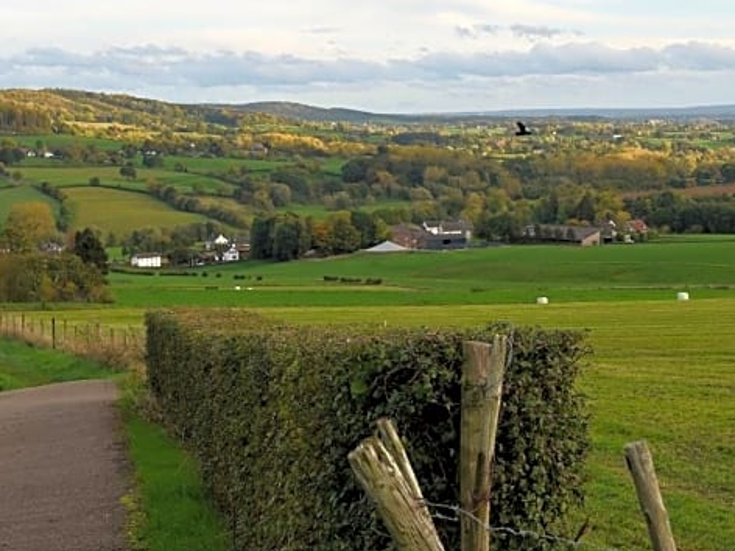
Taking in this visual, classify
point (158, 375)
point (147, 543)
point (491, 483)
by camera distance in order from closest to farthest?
point (491, 483)
point (147, 543)
point (158, 375)

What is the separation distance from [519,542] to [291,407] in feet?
7.79

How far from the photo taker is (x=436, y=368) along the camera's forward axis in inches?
287

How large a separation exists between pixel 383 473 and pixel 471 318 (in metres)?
46.3

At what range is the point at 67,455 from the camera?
21357mm

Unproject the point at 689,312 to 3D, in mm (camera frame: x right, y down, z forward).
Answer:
(12057, 1377, 52258)

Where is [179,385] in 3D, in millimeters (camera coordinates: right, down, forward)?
(-2621, 1530, 19831)

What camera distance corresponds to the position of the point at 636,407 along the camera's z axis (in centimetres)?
2223

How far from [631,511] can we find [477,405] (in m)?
7.09

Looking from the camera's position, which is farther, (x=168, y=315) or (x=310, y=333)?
(x=168, y=315)

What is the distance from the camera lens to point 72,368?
43.3m

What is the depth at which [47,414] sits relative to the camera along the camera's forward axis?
93.9 feet

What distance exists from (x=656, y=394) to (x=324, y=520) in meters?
16.7

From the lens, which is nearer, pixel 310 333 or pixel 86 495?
pixel 310 333

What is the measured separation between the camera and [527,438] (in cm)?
747

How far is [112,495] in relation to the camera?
54.9ft

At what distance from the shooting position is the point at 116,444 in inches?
879

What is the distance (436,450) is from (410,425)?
0.19m

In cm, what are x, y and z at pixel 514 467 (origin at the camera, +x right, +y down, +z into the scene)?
(77, 101, 739)

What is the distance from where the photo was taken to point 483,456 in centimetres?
656

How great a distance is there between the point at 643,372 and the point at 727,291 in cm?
4169

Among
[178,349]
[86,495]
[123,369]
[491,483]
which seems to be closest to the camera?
[491,483]

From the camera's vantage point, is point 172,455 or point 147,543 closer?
point 147,543
